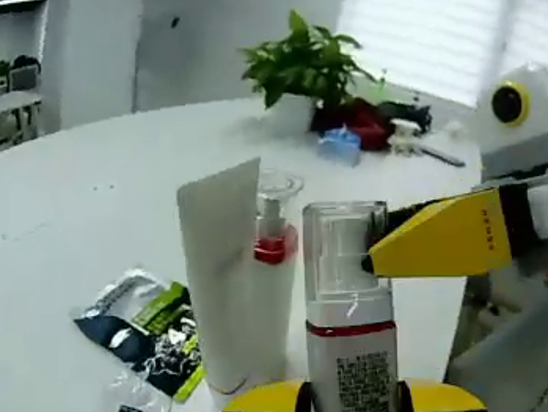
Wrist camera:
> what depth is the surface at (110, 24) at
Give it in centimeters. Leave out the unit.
221.1
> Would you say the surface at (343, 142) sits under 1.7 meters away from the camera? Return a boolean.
True
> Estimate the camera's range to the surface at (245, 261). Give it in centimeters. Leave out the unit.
18.5
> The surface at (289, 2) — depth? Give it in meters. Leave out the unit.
2.244
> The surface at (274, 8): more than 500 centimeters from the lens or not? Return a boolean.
False
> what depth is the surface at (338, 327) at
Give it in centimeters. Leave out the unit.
9.6
